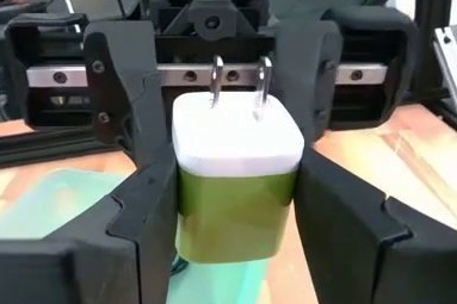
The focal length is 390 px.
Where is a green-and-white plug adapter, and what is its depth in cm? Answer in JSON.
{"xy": [234, 177], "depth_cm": 9.3}
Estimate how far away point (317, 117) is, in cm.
14.0
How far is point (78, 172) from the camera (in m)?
0.425
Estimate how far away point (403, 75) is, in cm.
18.9
